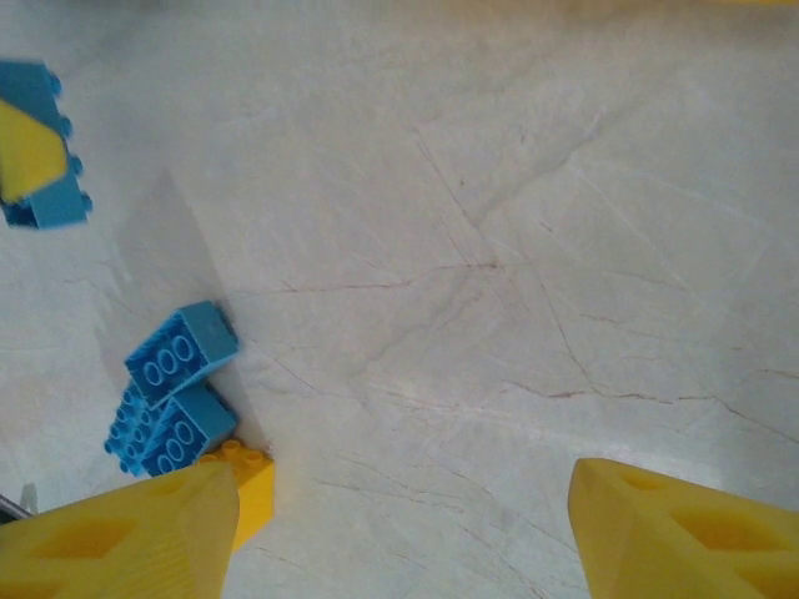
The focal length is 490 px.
Which ways, and how much each, should the gripper shift so its fingertips land on the yellow-orange lego? Answer in a sentence.
Travel 73 millimetres to the left, 123 millimetres down and 113 millimetres forward.
